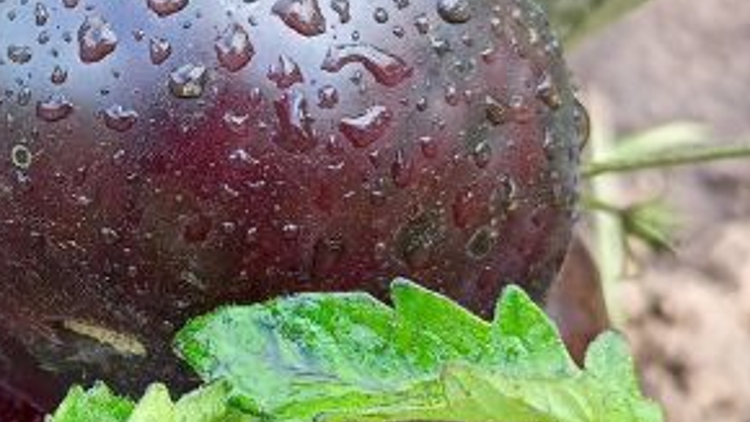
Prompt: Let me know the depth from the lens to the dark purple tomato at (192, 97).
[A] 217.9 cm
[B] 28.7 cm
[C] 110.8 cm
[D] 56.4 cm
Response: [B]

